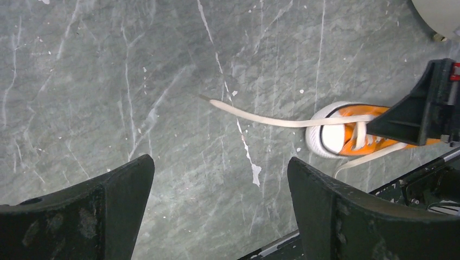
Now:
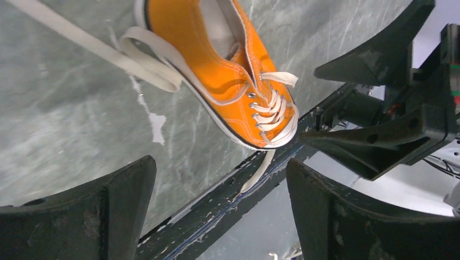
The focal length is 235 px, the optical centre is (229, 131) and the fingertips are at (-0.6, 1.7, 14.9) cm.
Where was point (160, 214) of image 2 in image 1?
[253, 243]
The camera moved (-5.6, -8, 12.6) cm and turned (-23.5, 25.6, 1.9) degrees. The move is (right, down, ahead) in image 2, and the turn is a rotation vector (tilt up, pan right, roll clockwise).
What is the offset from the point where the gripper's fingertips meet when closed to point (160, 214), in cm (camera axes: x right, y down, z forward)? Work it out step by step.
Match in image 1: (253, 243)
Lens distortion: small
With the camera's turn undone = (253, 243) rotated by (23.5, -25.6, -1.9) degrees = (148, 142)
Parallax in y = 142 - 214 = -72 px
Pixels from centre = 142 - 131 = 11 px
Depth = (focal length * move down - pixels from centre * move ahead) / parallax = (235 * (-8) - 11 * 12.6) / (-72) = (-1880 - 138.6) / (-72) = -2018.6 / (-72) = 28.0 cm
Right of the camera = (x - centre x) * depth / focal length = (160 - 229) * 28.0 / 235 = -8.2 cm
Down from the camera = (y - centre y) * depth / focal length = (214 - 131) * 28.0 / 235 = 9.9 cm
Offset = (right, down, depth) - fingertips = (-8.2, 9.9, 28.0) - (-0.6, 1.7, 14.9) = (-7.6, 8.2, 13.1) cm
Between the fingers? no
